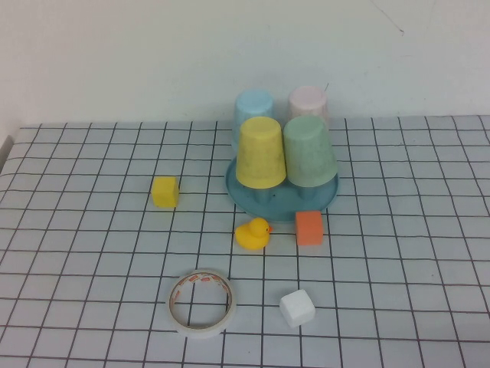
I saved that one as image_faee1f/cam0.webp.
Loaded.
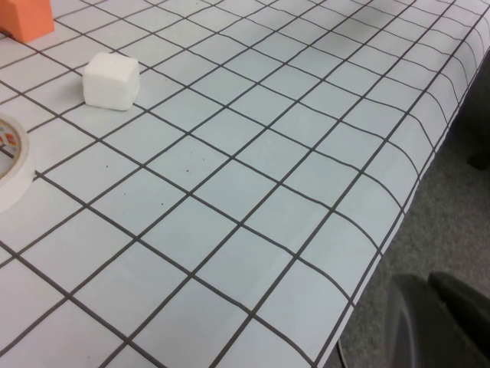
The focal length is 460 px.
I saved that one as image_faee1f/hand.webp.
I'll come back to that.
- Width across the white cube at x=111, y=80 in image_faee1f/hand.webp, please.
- roughly 4.5 centimeters
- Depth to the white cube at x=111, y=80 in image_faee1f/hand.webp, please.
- roughly 34.7 centimeters
